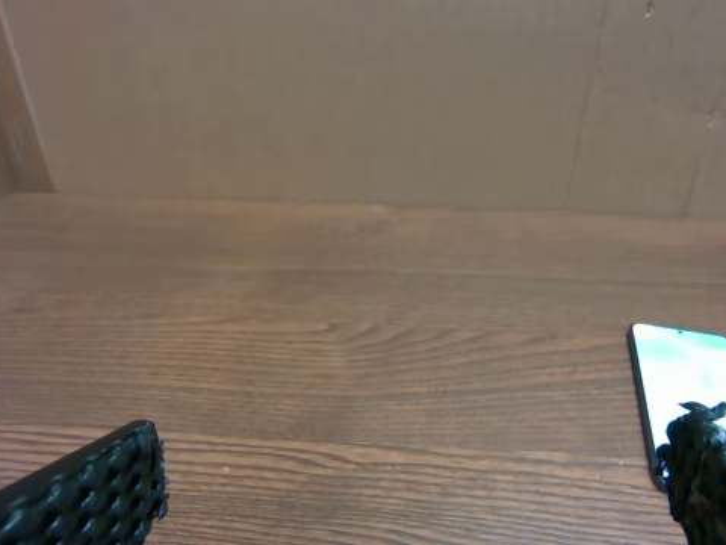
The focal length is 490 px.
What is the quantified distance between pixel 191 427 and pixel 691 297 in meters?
0.43

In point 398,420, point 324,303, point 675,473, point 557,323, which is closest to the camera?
point 675,473

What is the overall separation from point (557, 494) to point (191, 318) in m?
0.31

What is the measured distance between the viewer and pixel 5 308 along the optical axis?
0.45 meters

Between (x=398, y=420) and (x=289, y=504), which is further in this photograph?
(x=398, y=420)

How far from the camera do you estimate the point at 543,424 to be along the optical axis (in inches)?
12.08

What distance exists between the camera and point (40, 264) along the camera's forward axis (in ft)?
1.69

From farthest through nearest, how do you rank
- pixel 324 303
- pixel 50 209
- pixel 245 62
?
pixel 50 209 → pixel 245 62 → pixel 324 303

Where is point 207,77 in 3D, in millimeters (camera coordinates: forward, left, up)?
(583, 178, 225)

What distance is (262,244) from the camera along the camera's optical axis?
0.54 m

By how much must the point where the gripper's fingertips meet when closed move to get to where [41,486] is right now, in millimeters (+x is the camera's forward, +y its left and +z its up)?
(-33, 45, 8)

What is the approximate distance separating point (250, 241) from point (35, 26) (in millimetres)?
351

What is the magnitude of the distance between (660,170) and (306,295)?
17.38 inches

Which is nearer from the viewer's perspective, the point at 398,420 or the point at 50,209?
the point at 398,420

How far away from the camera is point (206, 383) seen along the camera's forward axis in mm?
355

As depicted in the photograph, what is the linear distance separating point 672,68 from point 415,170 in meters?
0.30

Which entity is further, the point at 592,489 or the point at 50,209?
the point at 50,209

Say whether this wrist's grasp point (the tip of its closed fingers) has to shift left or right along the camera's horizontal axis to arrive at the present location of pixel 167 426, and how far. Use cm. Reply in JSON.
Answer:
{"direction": "left", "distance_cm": 13.0}

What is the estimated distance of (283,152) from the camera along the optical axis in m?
0.61

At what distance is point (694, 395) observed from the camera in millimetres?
310

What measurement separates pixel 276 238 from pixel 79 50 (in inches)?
12.63

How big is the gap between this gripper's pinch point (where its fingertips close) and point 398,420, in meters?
0.23

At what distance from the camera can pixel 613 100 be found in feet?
1.74

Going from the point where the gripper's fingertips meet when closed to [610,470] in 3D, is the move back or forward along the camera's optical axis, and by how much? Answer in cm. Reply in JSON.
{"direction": "forward", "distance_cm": 18.1}

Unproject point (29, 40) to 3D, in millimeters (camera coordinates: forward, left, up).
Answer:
(592, 381, 267)

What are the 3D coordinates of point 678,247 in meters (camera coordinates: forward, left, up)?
(0.503, -0.341, 0.027)

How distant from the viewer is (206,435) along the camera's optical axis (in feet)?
1.03
